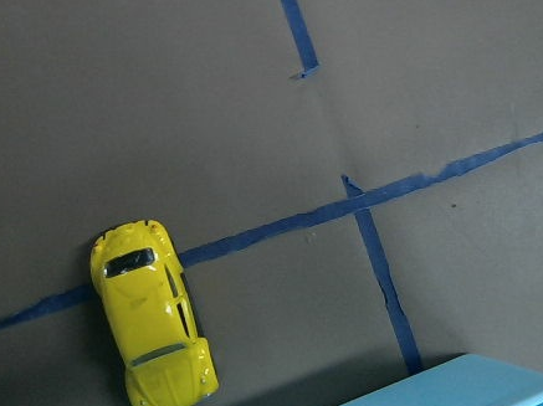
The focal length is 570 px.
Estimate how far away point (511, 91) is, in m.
0.370
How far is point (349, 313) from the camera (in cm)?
34.5
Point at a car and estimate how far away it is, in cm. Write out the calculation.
Position in the image: (136, 268)
Edge pixels: (112, 330), (191, 305)
Apparent span = √((191 − 112)² + (330 − 305)²) = 83 px
Actual span ≈ 4.1 cm
Distance = focal length × actual span ÷ apparent span = 570 × 4.1 ÷ 83 = 28.2 cm
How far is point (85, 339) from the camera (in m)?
0.327
